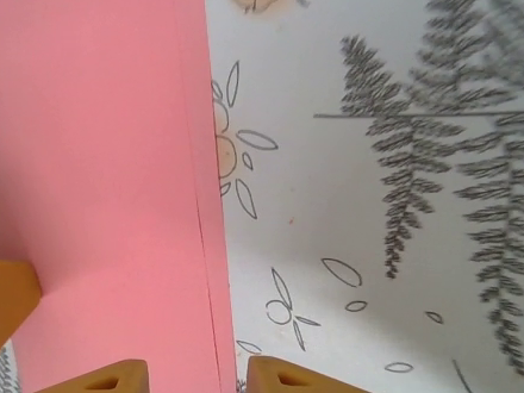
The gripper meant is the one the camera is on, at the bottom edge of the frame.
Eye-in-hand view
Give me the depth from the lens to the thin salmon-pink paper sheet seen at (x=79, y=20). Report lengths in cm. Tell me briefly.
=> 13.6cm from the camera.
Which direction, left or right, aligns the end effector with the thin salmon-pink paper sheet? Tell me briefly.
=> Left!
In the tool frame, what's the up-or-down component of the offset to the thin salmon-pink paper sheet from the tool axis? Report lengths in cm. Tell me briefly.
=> A correction of 6.1cm up.
